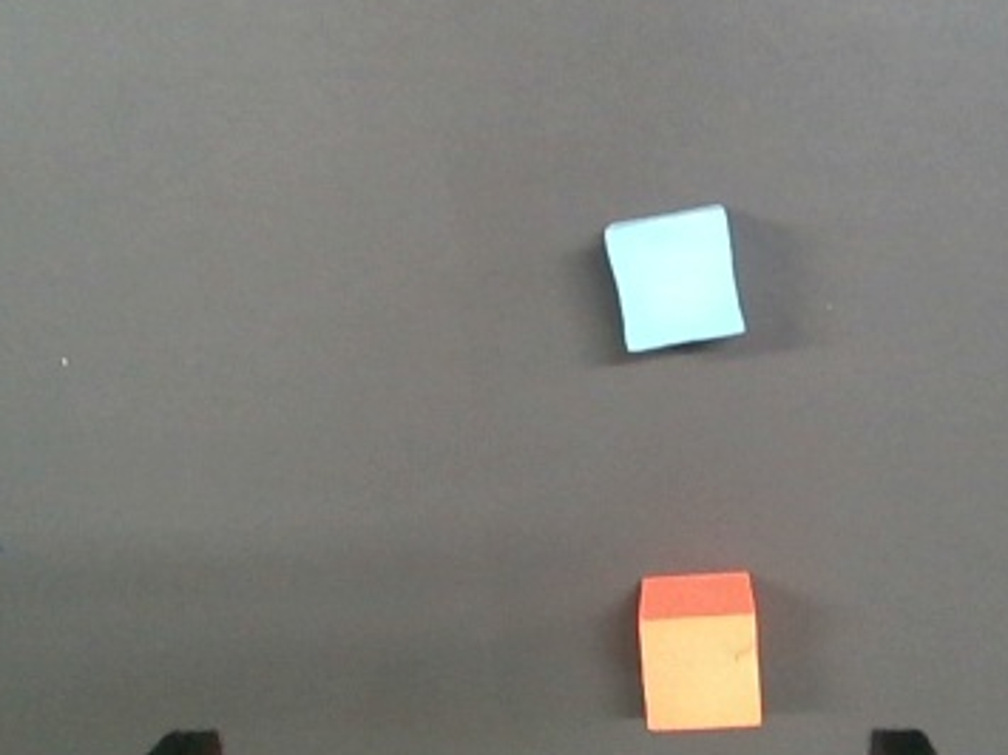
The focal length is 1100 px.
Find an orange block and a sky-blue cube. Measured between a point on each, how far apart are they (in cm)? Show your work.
Orange block: pixel (699, 648), depth ≈ 57.2 cm
Sky-blue cube: pixel (668, 262), depth ≈ 54.1 cm
Difference in the image plane ≈ 19.8 cm
Depth difference = 57.2 - 54.1 = 3.1 cm
Total distance = √(difference in the image plane² + depth difference²) = √(19.8² + 3.1²) = 20.0 cm
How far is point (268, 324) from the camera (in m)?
0.61
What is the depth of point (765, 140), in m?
0.58
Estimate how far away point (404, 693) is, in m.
0.65
